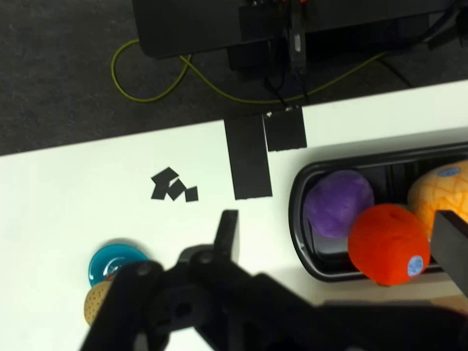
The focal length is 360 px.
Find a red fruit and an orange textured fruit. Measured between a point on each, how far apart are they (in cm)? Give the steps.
Red fruit: at (387, 243), depth ≈ 34.0 cm
Orange textured fruit: at (462, 195), depth ≈ 35.4 cm
Difference across the image ≈ 9.1 cm
Depth difference = 35.4 - 34.0 = 1.4 cm
Distance = sqrt(difference across the image^2 + depth difference^2) = sqrt(9.1^2 + 1.4^2) = 9.2 cm
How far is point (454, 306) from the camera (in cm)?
44.3
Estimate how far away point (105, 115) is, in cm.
132.8
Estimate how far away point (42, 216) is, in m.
0.512
